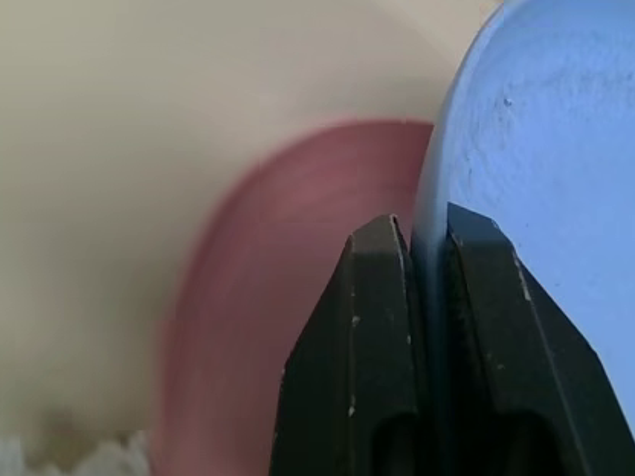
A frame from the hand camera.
Operator: Determine whether the point at (x=135, y=141) is located at a distance greater than 10 inches from the camera. Yes or no?
Robot: No
Operator: Which is the more distant of the point at (x=292, y=214) and the point at (x=434, y=173)?
Robot: Farther: the point at (x=292, y=214)
Operator: At what distance from the camera does the point at (x=241, y=232) appear?
Robot: Roughly 7.3 inches.
